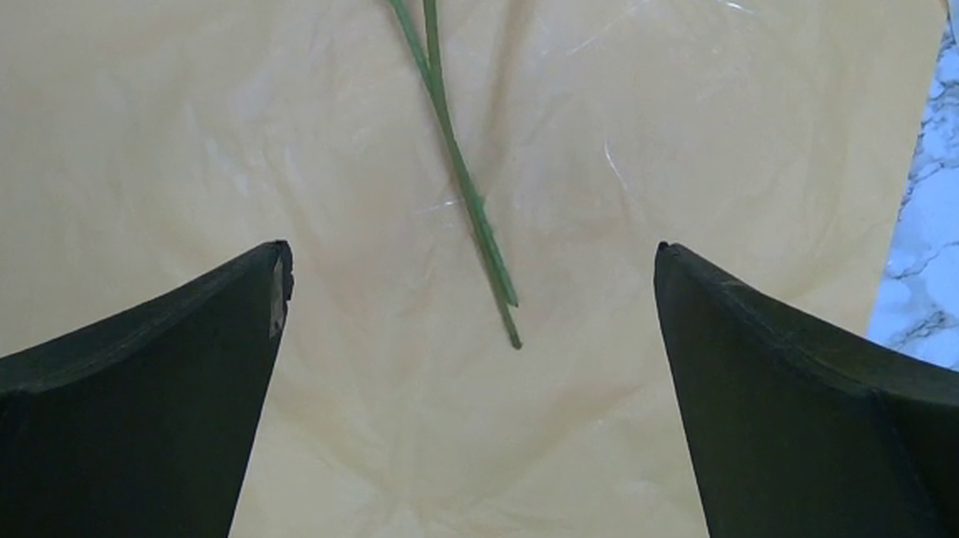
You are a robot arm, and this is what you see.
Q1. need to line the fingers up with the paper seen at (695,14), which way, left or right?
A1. right

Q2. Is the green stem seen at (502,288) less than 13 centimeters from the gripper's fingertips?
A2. no

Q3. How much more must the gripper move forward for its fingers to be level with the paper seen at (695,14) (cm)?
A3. 21.5

